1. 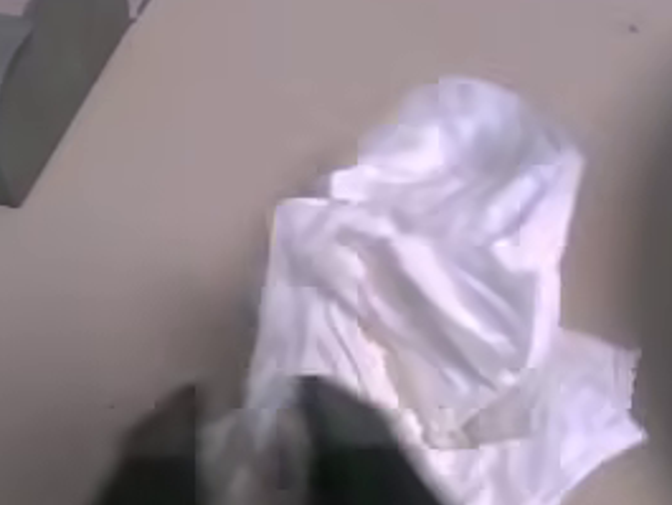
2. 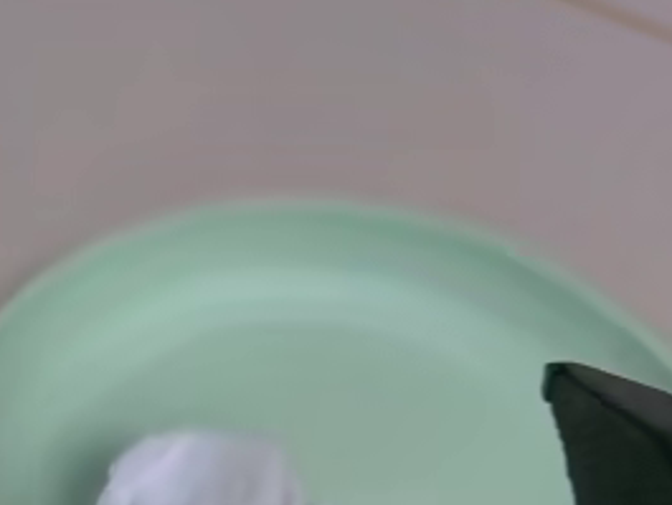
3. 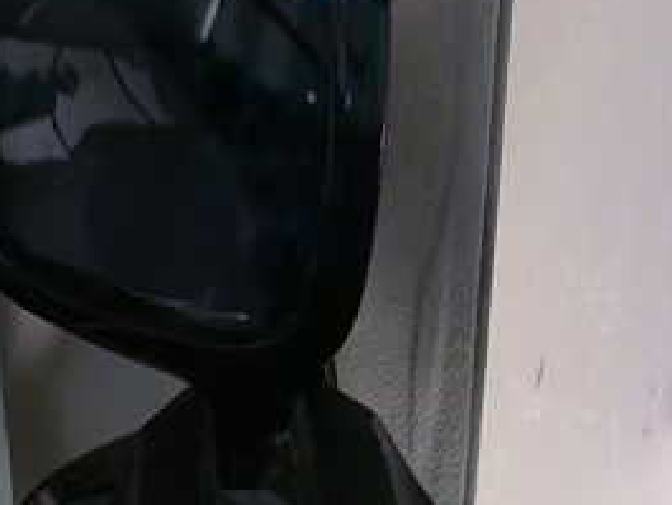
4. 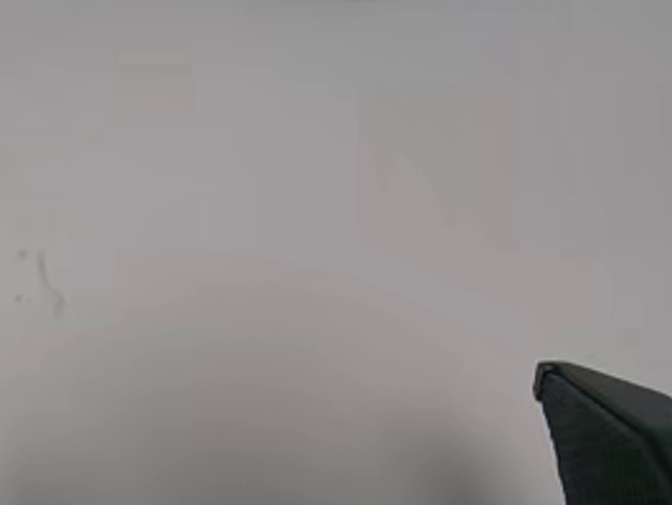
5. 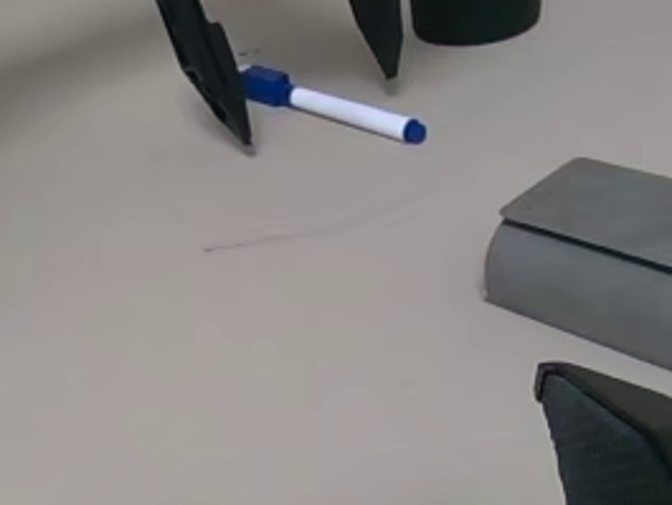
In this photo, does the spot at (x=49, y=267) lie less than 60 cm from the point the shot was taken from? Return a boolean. True
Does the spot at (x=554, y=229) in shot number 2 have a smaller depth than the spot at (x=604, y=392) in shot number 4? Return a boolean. False
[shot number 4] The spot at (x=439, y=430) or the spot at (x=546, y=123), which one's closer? The spot at (x=439, y=430).
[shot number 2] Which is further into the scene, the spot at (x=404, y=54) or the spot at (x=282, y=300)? The spot at (x=404, y=54).
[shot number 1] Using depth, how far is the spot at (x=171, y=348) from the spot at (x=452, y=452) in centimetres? ~5.2 cm.
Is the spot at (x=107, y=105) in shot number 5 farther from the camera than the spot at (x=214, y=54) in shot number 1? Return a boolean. True
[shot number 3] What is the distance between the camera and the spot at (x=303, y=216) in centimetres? ~11.7 cm.
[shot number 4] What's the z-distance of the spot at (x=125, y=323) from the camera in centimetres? ~22.6 cm.
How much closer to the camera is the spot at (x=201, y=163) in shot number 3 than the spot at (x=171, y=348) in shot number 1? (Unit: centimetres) 4.4 cm.
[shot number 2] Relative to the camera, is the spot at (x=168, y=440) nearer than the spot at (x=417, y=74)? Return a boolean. True
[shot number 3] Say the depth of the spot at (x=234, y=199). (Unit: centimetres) ~11.5 cm.
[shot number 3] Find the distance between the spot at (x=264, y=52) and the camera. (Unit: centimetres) ~11.2 cm.
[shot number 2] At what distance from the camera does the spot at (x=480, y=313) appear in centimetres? ~26.8 cm.
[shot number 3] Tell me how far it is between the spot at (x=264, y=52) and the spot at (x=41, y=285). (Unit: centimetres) ~3.6 cm.
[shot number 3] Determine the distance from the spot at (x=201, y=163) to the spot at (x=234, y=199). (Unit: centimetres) ~0.6 cm.
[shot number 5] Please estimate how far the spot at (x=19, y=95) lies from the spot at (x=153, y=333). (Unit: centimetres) ~25.5 cm.
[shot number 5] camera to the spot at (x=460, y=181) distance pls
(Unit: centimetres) ~40.8 cm.
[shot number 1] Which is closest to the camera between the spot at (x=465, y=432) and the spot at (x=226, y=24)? The spot at (x=465, y=432).
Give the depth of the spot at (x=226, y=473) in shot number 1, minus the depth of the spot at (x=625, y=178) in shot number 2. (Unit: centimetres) -20.1 cm.
